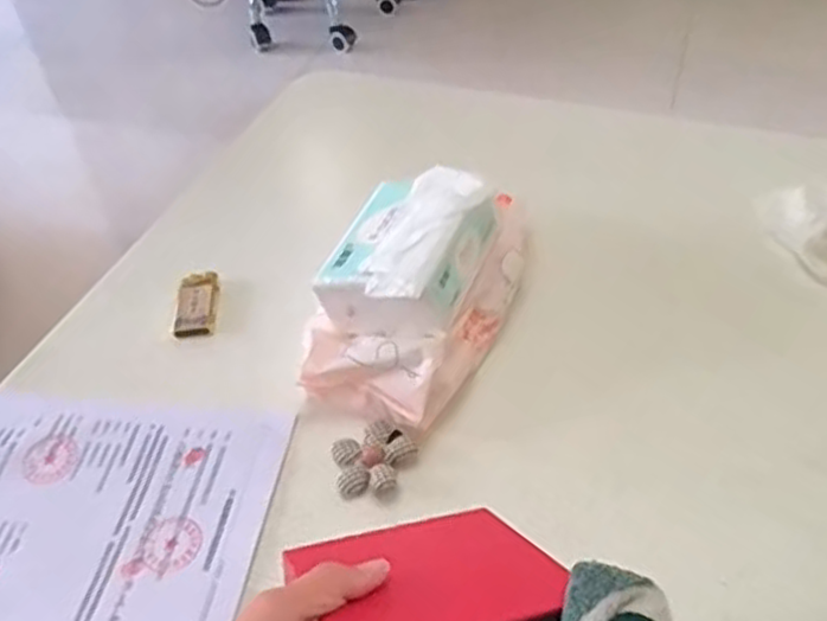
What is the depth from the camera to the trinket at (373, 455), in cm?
60.9
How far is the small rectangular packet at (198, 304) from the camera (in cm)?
74.9
